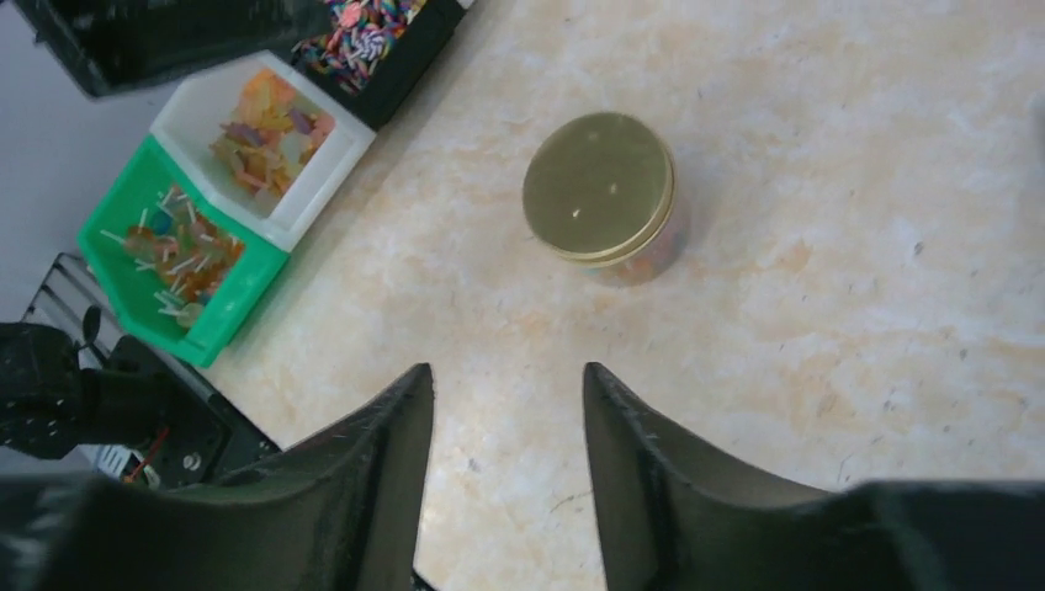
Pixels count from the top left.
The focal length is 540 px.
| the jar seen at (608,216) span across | 11 centimetres. |
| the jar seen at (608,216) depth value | 27 centimetres. |
